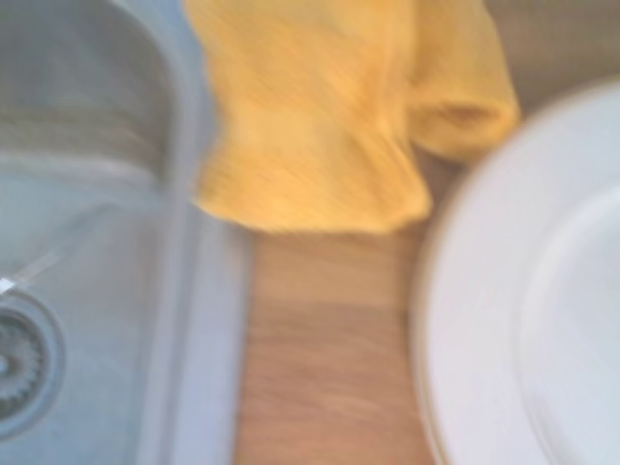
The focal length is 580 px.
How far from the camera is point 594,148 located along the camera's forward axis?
257mm

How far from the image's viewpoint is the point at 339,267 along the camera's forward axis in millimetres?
268

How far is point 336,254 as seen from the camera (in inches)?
10.59

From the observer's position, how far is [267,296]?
0.864 ft

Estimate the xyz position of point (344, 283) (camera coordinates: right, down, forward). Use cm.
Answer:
(1.2, 2.2, 26.8)

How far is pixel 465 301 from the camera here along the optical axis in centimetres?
25.1

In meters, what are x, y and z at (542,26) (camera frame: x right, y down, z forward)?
(0.110, -0.103, 0.289)

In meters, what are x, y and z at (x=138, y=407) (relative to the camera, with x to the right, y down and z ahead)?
(-0.078, 0.074, 0.252)

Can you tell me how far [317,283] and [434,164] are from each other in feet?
0.261

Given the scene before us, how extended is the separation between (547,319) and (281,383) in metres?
0.122

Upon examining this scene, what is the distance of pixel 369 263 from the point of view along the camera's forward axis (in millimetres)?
270

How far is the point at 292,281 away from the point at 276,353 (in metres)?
0.033

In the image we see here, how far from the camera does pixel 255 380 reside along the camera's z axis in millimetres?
258

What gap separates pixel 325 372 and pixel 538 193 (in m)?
0.123

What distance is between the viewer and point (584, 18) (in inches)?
11.41

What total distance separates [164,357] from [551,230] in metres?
0.179

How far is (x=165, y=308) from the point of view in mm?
260

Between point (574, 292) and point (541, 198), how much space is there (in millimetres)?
46
